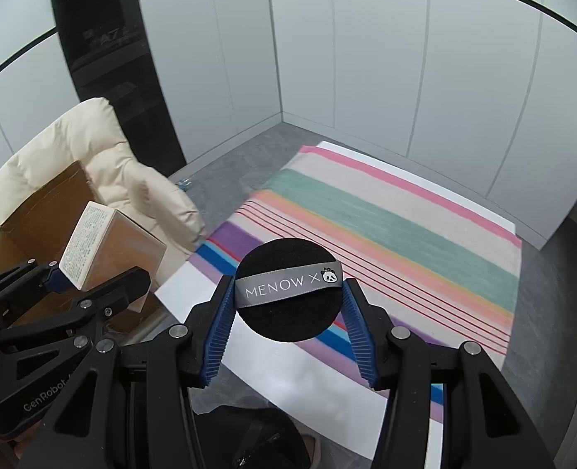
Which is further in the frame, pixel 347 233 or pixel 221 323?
pixel 347 233

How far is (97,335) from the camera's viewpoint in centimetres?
8.6

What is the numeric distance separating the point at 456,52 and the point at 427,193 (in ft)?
2.381

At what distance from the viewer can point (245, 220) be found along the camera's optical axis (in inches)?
19.17

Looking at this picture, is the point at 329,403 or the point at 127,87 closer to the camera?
the point at 329,403

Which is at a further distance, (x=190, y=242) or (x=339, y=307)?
(x=190, y=242)

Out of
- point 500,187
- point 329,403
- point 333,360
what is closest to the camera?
point 329,403

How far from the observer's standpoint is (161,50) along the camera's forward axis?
0.809 metres

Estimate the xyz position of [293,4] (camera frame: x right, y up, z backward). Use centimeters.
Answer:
(3.0, 121.0, -94.3)

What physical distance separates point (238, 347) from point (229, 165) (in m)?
1.209

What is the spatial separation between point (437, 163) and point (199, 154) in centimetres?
126.3

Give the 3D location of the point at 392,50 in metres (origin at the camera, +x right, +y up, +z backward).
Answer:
(0.464, 0.798, -0.837)

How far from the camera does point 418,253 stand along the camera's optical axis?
16.13 inches

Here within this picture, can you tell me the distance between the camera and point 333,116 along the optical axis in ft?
4.432

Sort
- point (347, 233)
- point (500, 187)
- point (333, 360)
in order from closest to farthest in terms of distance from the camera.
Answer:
point (333, 360) → point (347, 233) → point (500, 187)

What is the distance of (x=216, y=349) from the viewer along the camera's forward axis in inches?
3.09

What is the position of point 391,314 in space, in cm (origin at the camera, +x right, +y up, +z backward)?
(15.3, -12.2, -34.9)

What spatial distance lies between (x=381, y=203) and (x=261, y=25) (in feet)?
4.292

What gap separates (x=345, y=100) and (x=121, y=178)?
1.147m

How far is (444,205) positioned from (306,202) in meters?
0.302

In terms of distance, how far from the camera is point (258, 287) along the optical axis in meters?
0.104

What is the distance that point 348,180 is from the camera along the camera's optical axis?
0.537m

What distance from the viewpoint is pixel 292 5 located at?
95.0 cm
